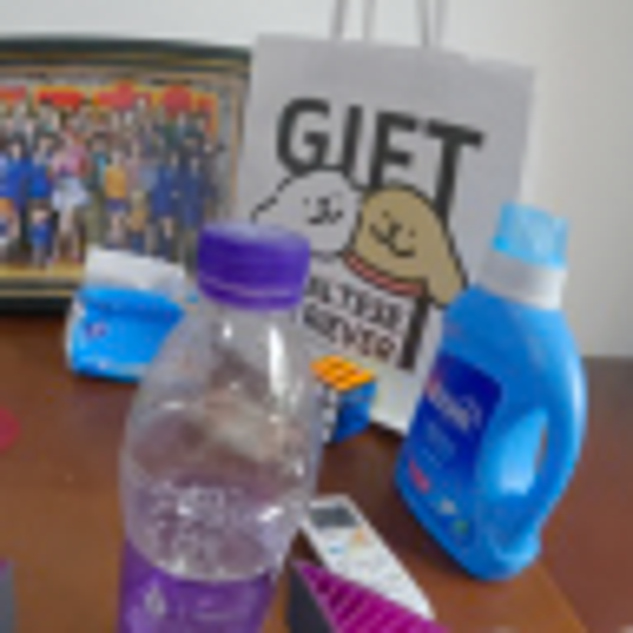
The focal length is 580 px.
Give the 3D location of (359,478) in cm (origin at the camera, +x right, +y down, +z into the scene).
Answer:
(4.0, 13.2, 47.0)

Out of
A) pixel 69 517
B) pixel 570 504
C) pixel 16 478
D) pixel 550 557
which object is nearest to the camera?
pixel 69 517

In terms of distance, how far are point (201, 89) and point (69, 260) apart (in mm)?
271

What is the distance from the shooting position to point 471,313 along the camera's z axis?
0.380 metres

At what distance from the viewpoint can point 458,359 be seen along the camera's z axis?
389 mm

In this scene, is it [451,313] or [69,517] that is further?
[451,313]

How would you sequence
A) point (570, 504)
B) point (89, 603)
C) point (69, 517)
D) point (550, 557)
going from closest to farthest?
point (89, 603) → point (69, 517) → point (550, 557) → point (570, 504)

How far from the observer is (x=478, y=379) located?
37.1 cm

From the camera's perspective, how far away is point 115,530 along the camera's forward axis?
34.8 cm

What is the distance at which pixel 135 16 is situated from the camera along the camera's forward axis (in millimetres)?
653

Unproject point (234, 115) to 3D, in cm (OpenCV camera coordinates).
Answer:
(-9.4, -25.6, 69.7)

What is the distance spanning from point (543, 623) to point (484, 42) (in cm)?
80.5

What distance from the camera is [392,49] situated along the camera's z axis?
0.470 m

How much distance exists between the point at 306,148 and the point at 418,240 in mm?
145

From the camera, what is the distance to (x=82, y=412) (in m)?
0.473

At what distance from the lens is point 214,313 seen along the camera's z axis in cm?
15.5

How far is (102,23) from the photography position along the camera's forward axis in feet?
2.100

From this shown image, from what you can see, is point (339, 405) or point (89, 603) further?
point (339, 405)

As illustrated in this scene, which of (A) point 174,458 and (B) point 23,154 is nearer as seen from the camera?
(A) point 174,458

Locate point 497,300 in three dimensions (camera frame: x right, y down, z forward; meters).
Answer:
(0.121, -0.012, 0.365)

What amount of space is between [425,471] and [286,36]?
42.0 cm

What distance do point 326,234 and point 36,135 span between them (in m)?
0.366

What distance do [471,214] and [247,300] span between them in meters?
0.347
